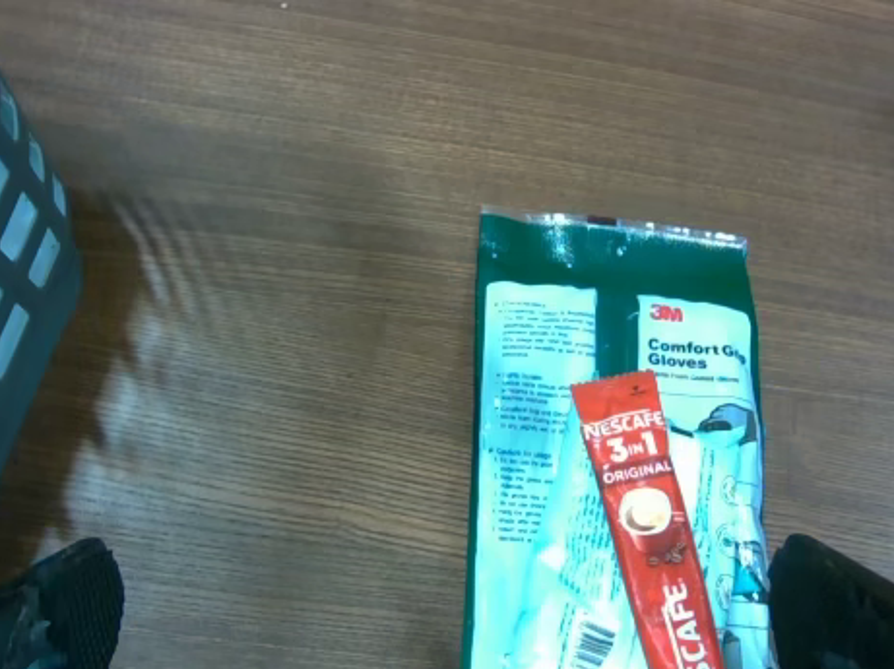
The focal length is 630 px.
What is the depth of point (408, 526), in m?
0.265
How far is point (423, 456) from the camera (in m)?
0.276
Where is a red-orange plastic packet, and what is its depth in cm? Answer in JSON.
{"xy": [617, 400], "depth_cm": 23.8}
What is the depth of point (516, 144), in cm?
33.6
